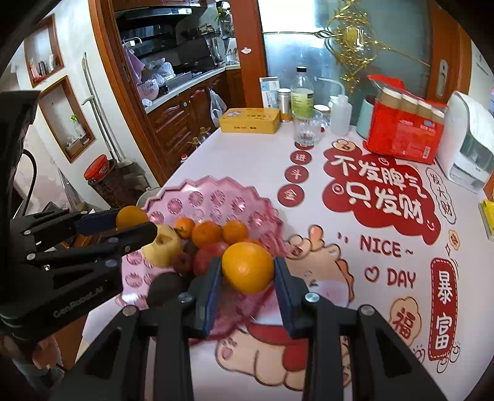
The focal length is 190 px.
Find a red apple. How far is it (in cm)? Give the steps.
Position in the image: (204, 255)
Edge pixels: (193, 271), (221, 241)
Size in the image = sqrt((221 - 193)**2 + (271 - 241)**2) = 41 px
Actual size ~ 5.7 cm
Distance from the camera = focal length * actual size / size in the image = 190 * 5.7 / 41 = 26.4 cm
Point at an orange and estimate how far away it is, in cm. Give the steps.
Position in the image: (247, 266)
Edge pixels: (222, 268), (274, 268)
Size in the image = 274 - 222 = 52 px
Actual size ~ 3.1 cm
Distance from the camera = focal length * actual size / size in the image = 190 * 3.1 / 52 = 11.3 cm
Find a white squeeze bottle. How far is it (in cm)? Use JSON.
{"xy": [342, 109], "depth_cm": 44.1}
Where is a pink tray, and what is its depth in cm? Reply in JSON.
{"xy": [220, 201], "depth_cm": 33.2}
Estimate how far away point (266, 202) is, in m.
0.28
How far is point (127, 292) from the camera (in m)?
0.22
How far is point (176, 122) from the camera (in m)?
1.30
